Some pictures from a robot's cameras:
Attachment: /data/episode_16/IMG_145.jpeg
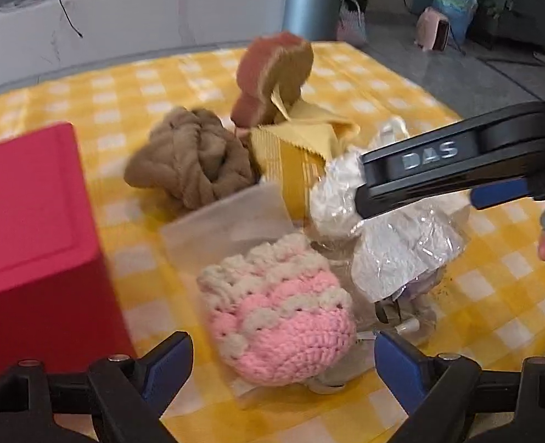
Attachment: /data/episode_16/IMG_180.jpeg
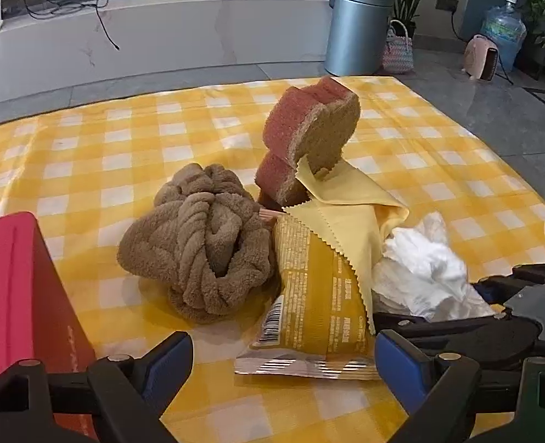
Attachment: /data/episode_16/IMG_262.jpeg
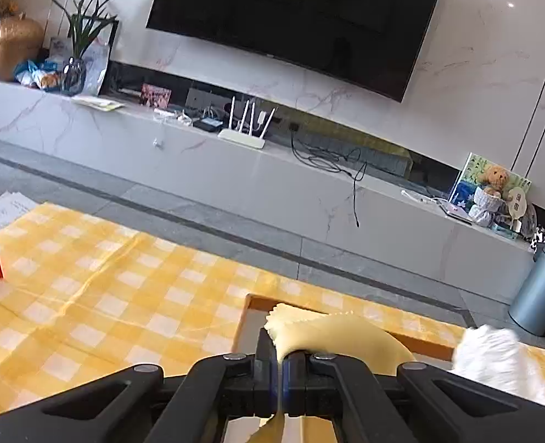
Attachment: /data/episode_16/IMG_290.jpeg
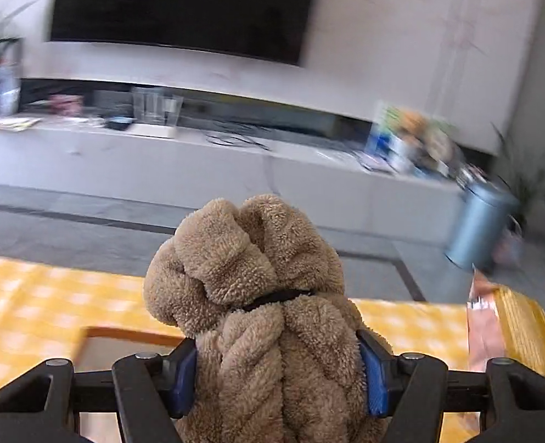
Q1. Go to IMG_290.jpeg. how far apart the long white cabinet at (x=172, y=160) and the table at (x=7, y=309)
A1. about 1.201 m

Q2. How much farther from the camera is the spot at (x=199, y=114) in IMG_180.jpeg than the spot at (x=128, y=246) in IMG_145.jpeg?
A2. 0.157 m

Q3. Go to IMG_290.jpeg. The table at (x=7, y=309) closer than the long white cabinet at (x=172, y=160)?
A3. yes

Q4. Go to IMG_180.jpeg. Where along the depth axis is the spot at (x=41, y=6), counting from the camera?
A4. about 1.284 m

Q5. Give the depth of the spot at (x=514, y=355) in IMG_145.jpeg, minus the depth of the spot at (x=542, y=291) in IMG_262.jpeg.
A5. -1.217 m

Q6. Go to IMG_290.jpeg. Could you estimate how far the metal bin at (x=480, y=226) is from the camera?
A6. about 1.600 m

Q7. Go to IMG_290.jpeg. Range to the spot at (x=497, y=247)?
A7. about 1.644 m

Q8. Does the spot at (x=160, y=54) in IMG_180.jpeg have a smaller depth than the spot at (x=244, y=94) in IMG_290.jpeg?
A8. yes

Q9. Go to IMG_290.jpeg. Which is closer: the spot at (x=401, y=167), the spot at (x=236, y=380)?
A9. the spot at (x=236, y=380)

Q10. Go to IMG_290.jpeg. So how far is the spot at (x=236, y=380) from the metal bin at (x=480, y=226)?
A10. about 1.737 m

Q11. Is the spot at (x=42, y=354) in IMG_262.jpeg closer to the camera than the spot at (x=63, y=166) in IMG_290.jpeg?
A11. yes

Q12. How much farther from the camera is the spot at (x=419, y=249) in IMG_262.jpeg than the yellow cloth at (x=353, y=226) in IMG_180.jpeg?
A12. 1.395 m

